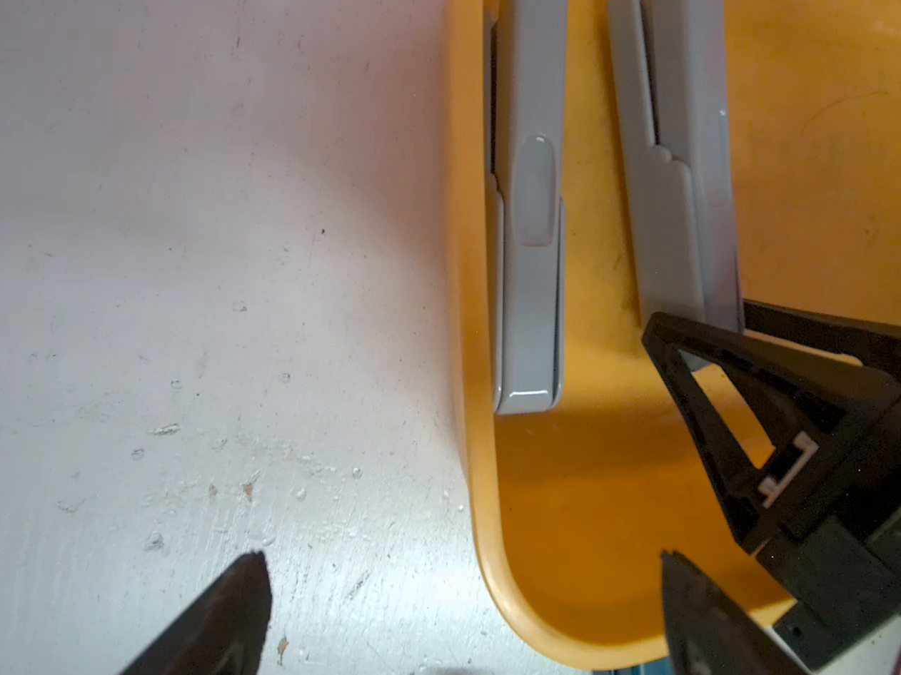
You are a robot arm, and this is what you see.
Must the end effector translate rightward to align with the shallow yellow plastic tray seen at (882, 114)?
Yes
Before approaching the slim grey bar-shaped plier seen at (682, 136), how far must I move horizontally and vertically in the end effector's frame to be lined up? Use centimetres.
The in-plane displacement from the gripper axis to the slim grey bar-shaped plier seen at (682, 136) amounts to 8.4 centimetres to the right and 6.2 centimetres up.
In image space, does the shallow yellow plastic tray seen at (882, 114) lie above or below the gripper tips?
The shallow yellow plastic tray seen at (882, 114) appears above the gripper tips in the picture.
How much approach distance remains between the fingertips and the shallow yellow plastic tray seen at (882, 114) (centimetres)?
20.3 centimetres or so.
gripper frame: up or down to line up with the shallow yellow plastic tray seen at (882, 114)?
In the gripper frame, pointing straight at the shallow yellow plastic tray seen at (882, 114) requires the gripper to move up.
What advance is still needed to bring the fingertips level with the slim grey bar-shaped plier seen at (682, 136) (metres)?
That'd be 0.123 metres.
